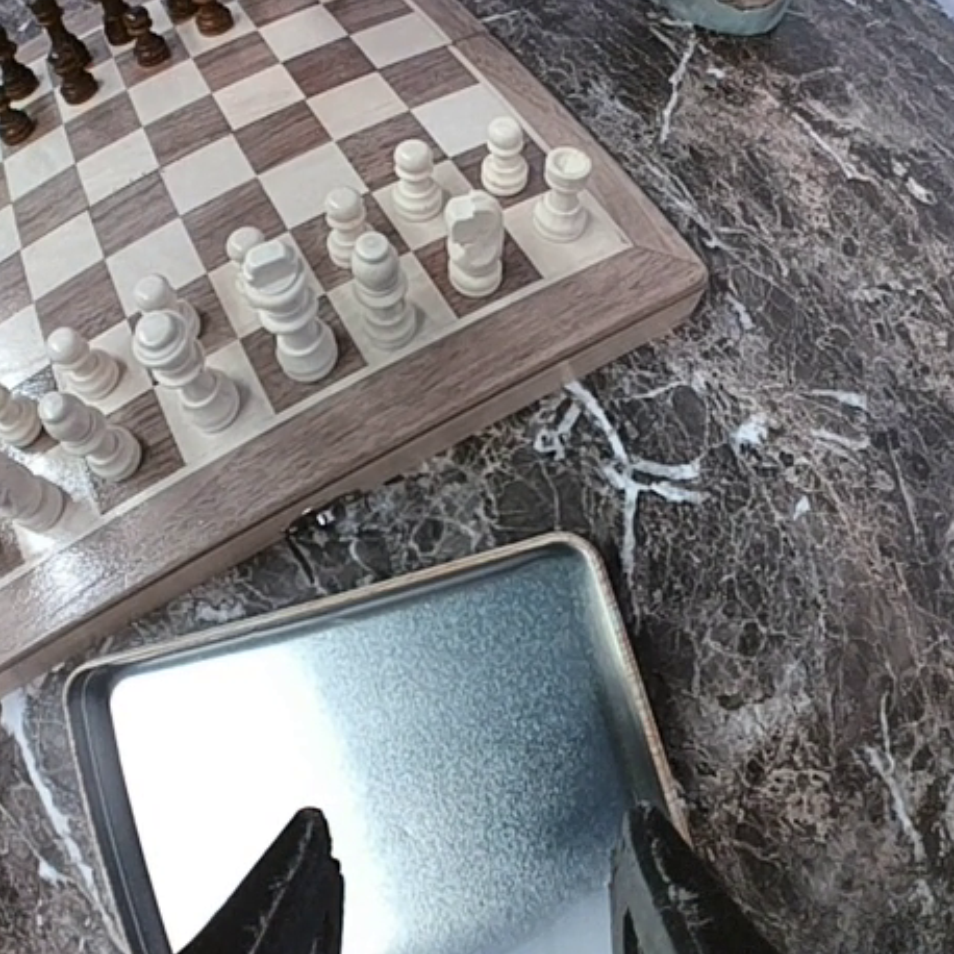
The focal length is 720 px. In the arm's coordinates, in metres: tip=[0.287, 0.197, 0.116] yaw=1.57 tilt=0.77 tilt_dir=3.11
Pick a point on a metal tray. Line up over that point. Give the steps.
Metal tray: pixel (459, 709)
Spot straight below the gripper: (468, 779)
Offset right in the image ≈ -0.003 m
Offset up in the image ≈ 0.020 m
Image right, in the arm's axes = (cos(yaw), sin(yaw)) = (cos(1.57), sin(1.57)) = (0.001, 1.000)
Image up, in the arm's axes = (-sin(yaw), cos(yaw)) = (-1.000, 0.001)
Move = offset right × image right + offset up × image up = -0.003 × (0.001, 1.000) + 0.020 × (-1.000, 0.001) = (-0.020, -0.003) m
New position = tip + move = (0.287, 0.197) + (-0.020, -0.003) = (0.267, 0.194) m
Distance to move = √((-0.020)² + (-0.003)²) = 0.02022 m
Lined up before moving (within 0.02 m)? 0.02022 ≥ 0.02, so no
